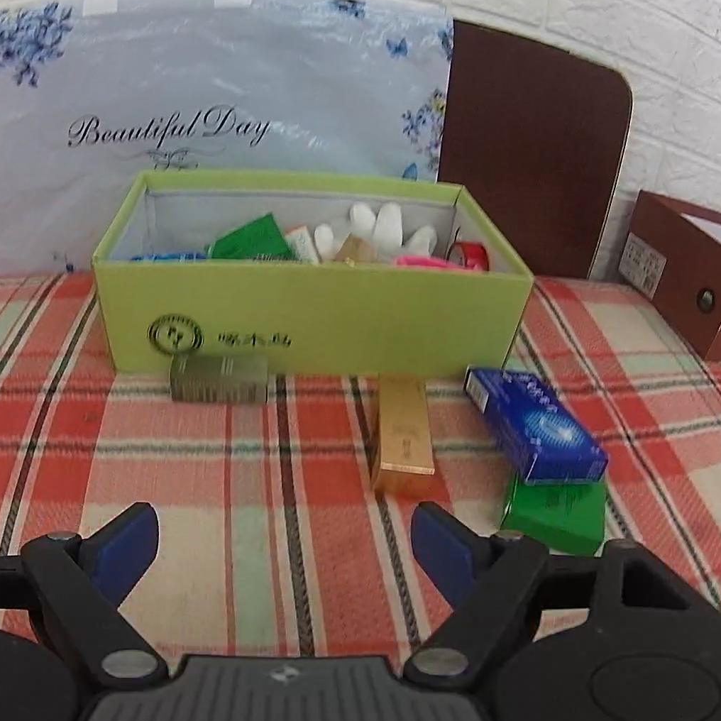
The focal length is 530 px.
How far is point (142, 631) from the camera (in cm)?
21.4
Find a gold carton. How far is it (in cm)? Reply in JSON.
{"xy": [405, 434], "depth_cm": 28.7}
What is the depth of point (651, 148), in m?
0.441
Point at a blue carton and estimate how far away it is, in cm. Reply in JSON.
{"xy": [536, 424], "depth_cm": 28.4}
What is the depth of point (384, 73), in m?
0.379
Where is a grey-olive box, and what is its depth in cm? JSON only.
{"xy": [221, 379], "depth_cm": 31.8}
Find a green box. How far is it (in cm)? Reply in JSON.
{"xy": [313, 321], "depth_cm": 32.4}
